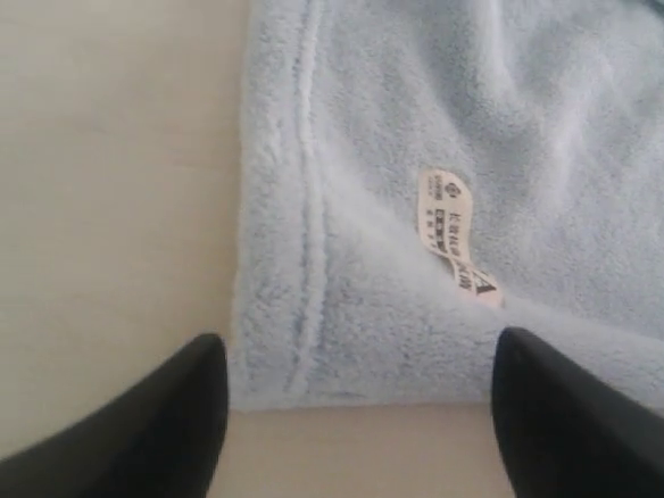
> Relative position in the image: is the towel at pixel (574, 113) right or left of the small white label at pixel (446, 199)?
Right.
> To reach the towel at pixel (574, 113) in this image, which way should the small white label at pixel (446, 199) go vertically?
Up.
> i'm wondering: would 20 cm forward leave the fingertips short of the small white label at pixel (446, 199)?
No.
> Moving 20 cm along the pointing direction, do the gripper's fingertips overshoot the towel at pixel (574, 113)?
Yes.
